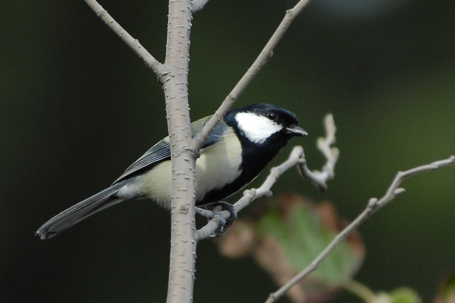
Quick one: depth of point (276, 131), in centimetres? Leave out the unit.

40.7

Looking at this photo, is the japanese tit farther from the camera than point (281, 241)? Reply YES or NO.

YES.

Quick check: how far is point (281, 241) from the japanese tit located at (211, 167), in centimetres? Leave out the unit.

14.2

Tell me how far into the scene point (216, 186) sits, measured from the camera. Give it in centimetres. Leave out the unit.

38.9

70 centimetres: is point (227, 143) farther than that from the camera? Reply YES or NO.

NO.

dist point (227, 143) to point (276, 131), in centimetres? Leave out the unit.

2.7

